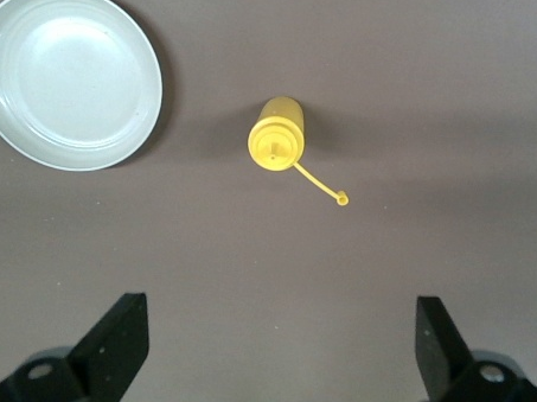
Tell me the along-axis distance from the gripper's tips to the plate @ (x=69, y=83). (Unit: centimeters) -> 35.4 cm
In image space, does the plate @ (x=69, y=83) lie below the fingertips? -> no
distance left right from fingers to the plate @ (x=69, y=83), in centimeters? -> left: 25.8 cm
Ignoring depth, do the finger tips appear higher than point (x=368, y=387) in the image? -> yes
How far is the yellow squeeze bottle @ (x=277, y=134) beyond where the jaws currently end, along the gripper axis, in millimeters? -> 219 mm
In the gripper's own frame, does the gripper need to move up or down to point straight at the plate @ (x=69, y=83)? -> up
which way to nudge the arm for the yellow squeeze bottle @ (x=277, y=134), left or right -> left
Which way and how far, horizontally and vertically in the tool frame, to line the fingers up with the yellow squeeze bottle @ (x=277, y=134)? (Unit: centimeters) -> left: 1.8 cm; up: 3.9 cm
